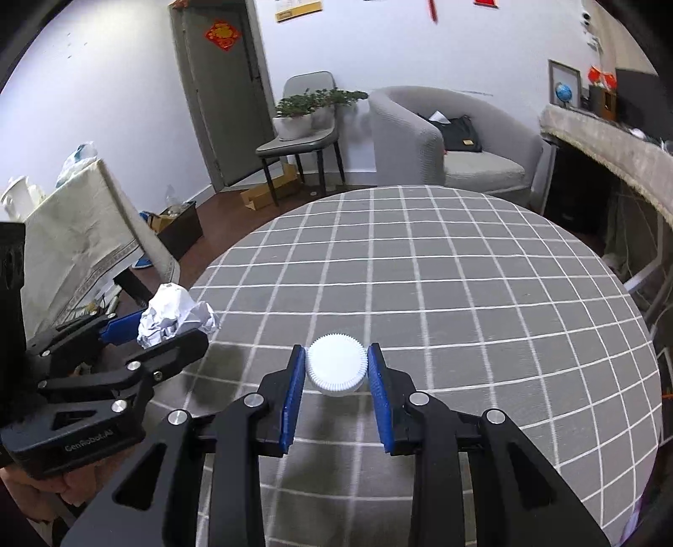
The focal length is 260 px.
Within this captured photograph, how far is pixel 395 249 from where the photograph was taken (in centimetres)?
24.1

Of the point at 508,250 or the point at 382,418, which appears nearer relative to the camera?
the point at 382,418

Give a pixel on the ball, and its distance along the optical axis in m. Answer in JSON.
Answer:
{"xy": [174, 316], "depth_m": 0.128}

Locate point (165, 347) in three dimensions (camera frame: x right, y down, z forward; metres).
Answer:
(-0.090, 0.034, 0.112)

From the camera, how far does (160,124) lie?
4.487 ft

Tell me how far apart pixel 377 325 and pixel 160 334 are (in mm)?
143

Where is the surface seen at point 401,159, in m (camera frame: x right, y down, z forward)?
(0.239, -0.454, 0.849)

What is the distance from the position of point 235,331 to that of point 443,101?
1441mm

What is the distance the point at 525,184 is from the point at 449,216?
0.98 meters

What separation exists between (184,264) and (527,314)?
4.975 feet

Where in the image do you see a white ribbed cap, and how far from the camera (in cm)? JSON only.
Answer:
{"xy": [335, 370], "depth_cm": 11.7}

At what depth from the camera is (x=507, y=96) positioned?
0.91 meters

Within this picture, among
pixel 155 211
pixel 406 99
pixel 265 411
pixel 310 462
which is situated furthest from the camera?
pixel 155 211

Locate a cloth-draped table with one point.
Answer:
(84, 235)

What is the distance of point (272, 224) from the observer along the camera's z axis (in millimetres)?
316

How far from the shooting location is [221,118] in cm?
184.7

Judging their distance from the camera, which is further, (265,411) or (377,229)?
(377,229)

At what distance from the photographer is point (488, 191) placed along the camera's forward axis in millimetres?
827

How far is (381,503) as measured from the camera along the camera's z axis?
0.307 ft

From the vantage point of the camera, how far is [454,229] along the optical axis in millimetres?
255
